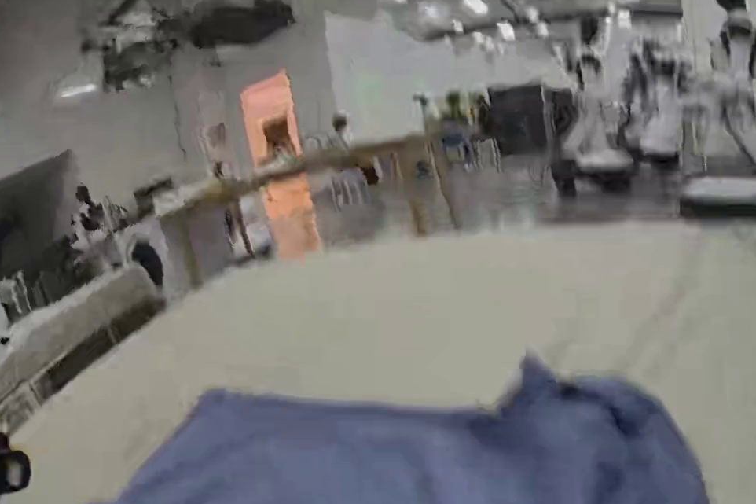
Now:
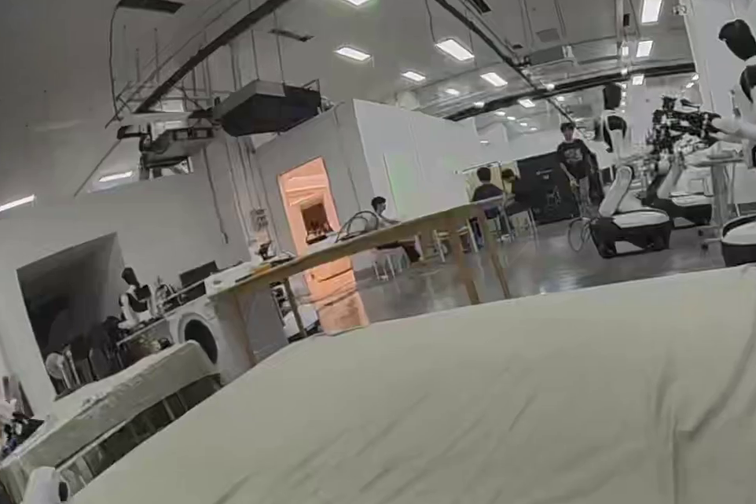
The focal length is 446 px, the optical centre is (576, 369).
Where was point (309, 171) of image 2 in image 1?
[273, 85]
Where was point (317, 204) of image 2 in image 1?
[280, 120]
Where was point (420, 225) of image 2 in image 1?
[378, 150]
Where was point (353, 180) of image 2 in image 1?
[317, 96]
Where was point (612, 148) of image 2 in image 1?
[583, 86]
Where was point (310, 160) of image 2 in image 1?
[275, 74]
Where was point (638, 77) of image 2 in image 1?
[624, 16]
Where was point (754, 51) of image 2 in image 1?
[739, 5]
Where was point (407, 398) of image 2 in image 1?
[323, 337]
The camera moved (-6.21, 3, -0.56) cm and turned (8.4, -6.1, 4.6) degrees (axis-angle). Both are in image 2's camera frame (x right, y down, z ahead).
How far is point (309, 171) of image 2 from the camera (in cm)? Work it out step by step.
In image 1: (273, 85)
Lens distortion: too large to triangulate
Estimated depth ≈ 628.2 cm
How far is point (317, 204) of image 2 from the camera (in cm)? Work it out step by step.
In image 1: (280, 120)
Lens distortion: too large to triangulate
Estimated depth ≈ 654.2 cm
